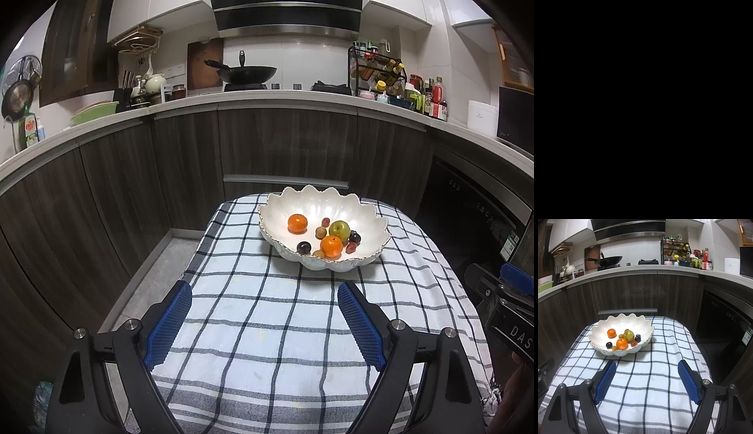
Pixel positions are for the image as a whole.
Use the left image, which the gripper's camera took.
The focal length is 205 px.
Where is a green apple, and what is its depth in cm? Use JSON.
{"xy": [339, 229], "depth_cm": 40.7}
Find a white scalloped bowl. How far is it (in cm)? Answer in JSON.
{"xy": [363, 214], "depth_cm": 46.2}
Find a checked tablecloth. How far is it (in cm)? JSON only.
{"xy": [267, 316], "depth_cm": 29.3}
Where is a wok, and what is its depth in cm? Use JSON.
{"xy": [246, 74], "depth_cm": 80.3}
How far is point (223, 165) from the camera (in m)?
0.910
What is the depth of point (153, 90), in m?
1.005
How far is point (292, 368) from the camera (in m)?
0.220
